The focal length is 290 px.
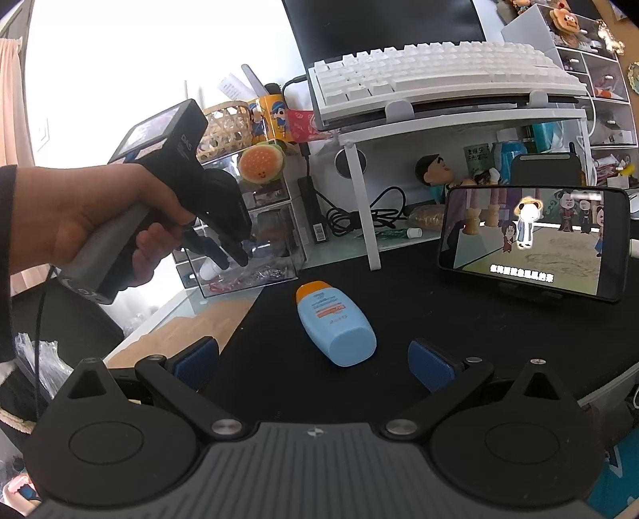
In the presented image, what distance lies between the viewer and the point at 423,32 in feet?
1.216

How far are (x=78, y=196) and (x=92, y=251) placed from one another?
1.48 inches

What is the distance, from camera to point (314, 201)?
49.3 cm

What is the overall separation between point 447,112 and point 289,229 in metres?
0.268

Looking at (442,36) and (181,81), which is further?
(181,81)

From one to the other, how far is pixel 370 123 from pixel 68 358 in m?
0.804

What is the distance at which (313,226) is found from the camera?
0.512 m

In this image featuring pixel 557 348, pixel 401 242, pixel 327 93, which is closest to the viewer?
pixel 557 348

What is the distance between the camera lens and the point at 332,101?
261 millimetres

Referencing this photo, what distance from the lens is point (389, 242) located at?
419 mm

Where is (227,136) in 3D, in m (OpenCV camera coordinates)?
(-0.126, -0.188, 0.378)

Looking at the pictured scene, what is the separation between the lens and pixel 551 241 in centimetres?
16.1

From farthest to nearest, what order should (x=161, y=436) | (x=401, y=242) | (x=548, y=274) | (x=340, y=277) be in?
(x=401, y=242)
(x=340, y=277)
(x=548, y=274)
(x=161, y=436)

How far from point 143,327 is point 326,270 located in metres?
0.266

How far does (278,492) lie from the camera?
0.117ft

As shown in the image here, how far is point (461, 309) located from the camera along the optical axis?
0.203m

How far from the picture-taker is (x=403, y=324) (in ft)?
0.693

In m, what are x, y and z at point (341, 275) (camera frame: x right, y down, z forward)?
(0.030, 0.007, 0.344)

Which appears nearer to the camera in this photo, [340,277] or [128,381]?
[128,381]

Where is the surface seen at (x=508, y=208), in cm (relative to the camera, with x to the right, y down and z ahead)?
(15.2, -4.8, 19.5)

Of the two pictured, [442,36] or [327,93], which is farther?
[442,36]

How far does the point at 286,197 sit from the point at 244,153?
88 millimetres

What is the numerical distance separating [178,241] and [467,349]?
9.31 inches
